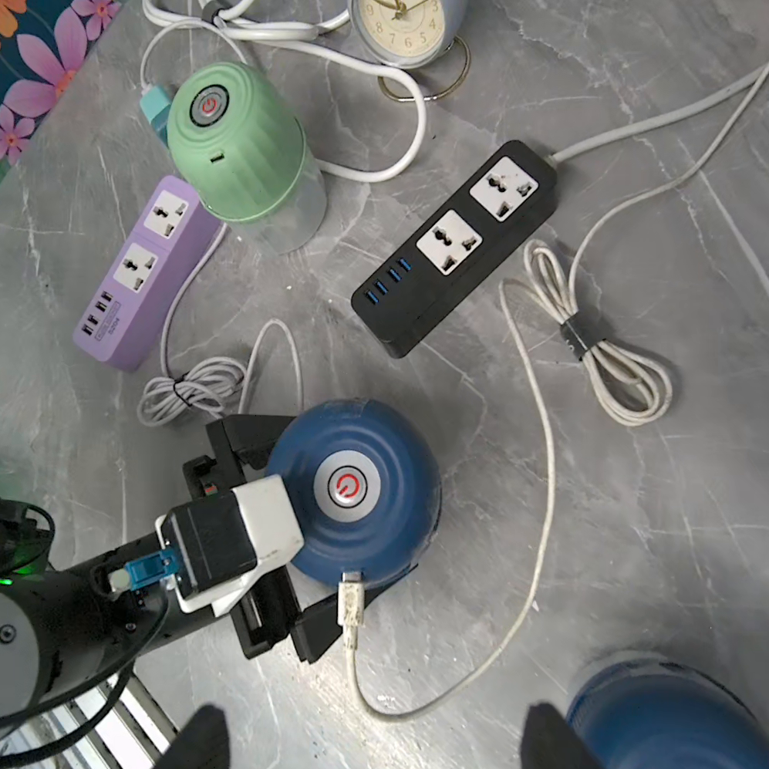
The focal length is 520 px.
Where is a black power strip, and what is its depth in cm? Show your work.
Pixel: (502, 204)
Opposite edges: (429, 216), (487, 276)
Apparent size = sqrt((487 - 429)^2 + (276 - 216)^2) = 83 px
True size ≈ 5.7 cm
Distance from the camera = focal length * true size / apparent size = 520 * 5.7 / 83 = 35.7 cm
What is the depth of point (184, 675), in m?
0.390
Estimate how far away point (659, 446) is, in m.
0.325
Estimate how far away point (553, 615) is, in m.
0.324
